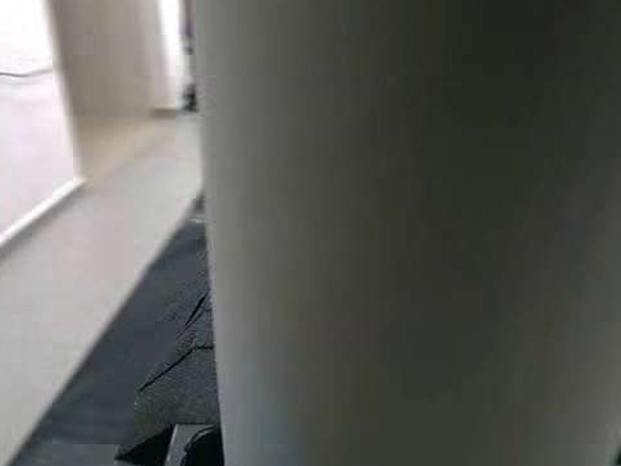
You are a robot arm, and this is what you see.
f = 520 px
### What's the camera's distance to pixel <281, 460>? In mm, please.
63 millimeters.

### What's the camera's distance to pixel <370, 319>? In mm, please.
51 millimeters.

### What's the camera's distance to pixel <183, 229>? In mm, please.
574 millimeters.

### What's the camera's distance to pixel <511, 461>? In mm, please.
58 millimeters.

### What's the camera's distance to pixel <163, 394>? In mm, please.
68 millimeters.

### What's the camera's distance to pixel <179, 451>? In mm, please.
63 millimeters.

### Between pixel <163, 394> and pixel <179, 451>, how far is it? In mm, please.
8 millimeters.

### Tell me the distance from the viewpoint to pixel <362, 353>. In mm, please.
53 millimeters.

